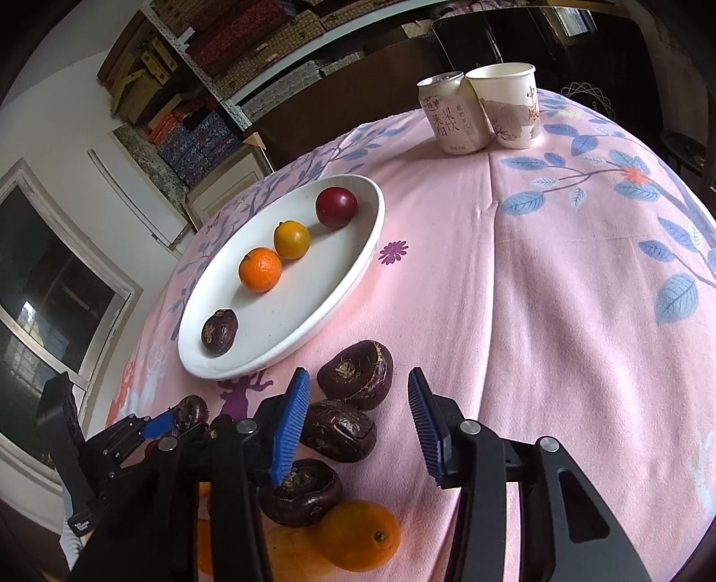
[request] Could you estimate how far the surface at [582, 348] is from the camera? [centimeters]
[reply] 10.2
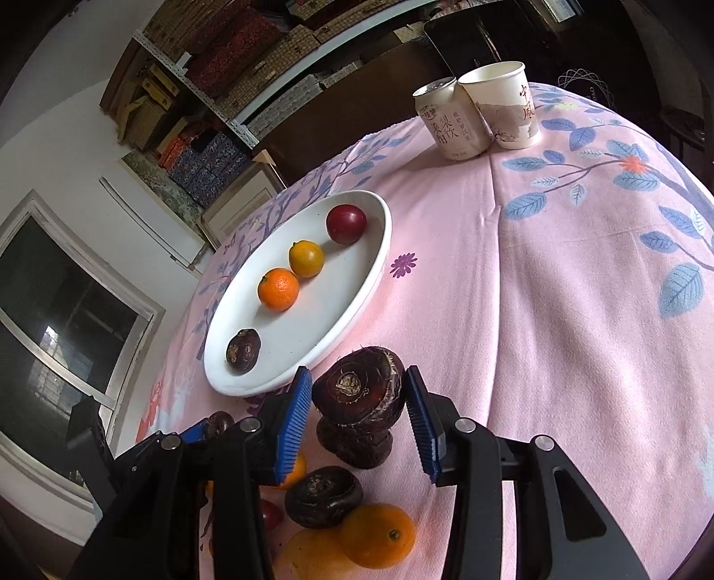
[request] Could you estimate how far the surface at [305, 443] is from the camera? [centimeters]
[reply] 17.9
